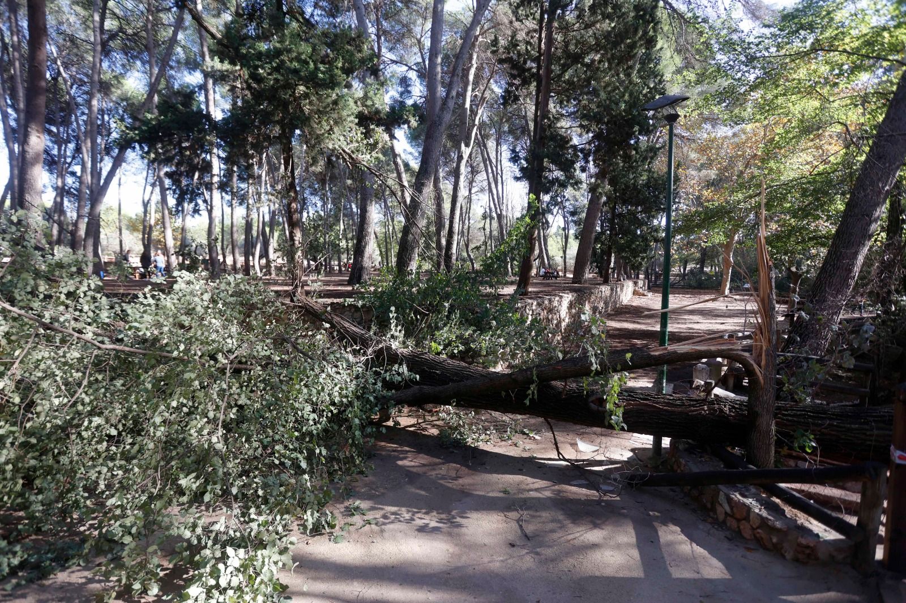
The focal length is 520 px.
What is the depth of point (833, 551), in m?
3.428
